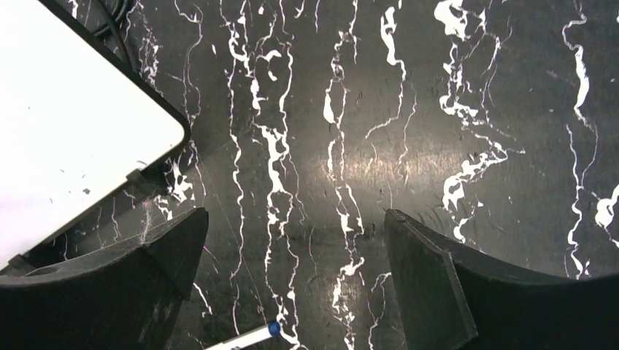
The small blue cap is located 0.169 m from the end effector's fingertips.
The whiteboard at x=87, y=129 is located 0.202 m from the end effector's fingertips.
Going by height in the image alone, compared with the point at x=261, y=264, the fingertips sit higher.
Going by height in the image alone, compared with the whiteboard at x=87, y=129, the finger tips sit lower.
